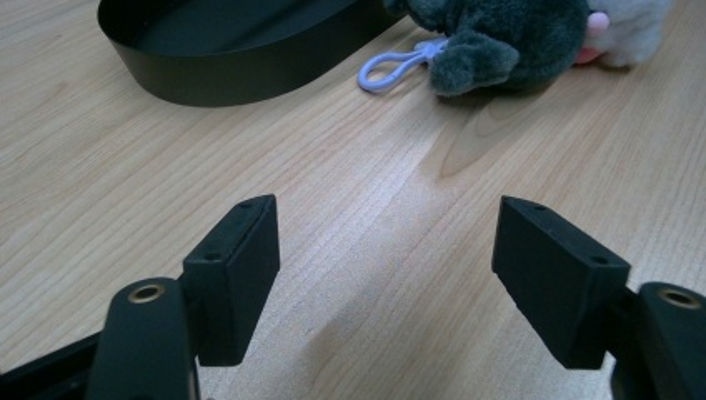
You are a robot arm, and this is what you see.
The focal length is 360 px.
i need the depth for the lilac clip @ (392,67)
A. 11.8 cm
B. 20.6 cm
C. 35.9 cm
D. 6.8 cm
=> B
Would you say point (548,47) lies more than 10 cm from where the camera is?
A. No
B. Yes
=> B
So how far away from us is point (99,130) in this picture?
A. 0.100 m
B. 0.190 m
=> B
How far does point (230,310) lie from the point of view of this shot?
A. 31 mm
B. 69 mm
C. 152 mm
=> B
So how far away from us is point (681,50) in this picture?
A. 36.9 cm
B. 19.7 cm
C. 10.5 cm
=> B
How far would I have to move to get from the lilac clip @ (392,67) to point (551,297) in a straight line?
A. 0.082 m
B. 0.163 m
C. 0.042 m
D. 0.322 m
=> B
